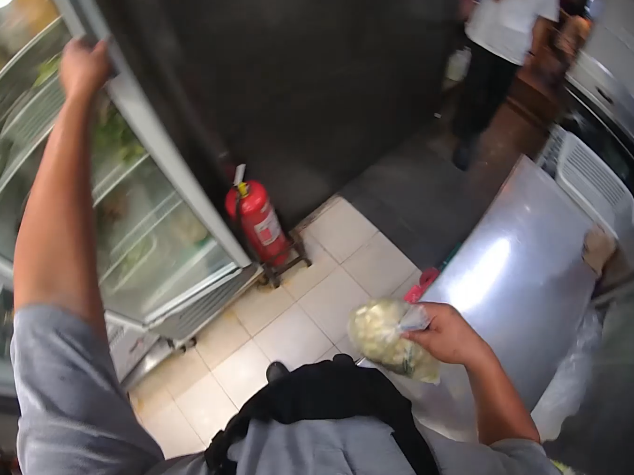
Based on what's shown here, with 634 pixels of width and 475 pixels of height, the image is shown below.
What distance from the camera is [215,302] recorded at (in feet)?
3.859

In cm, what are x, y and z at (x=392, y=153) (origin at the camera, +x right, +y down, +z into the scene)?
(48.5, -53.8, 174.8)

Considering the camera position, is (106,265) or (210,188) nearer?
(106,265)

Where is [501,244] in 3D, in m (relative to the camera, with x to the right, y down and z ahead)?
(0.466, 0.012, 0.622)

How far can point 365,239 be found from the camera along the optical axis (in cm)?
152.0

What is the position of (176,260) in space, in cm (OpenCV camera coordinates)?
(-51.8, 8.3, 97.7)

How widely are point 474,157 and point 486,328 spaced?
1544 millimetres

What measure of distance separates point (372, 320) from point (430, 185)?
58.98 inches

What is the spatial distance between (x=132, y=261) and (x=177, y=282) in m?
0.238

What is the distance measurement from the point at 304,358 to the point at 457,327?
105.7 cm

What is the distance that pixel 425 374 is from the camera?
45.3cm

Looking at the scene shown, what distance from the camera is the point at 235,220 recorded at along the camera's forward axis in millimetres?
962

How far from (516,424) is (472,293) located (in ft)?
1.159

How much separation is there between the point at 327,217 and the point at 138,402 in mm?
1578

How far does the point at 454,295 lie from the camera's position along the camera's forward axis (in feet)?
1.927

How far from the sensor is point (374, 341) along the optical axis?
413 millimetres

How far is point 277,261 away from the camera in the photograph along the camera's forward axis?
137.2 cm

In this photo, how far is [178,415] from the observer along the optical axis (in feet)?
3.944

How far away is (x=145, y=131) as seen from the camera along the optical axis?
1.416ft
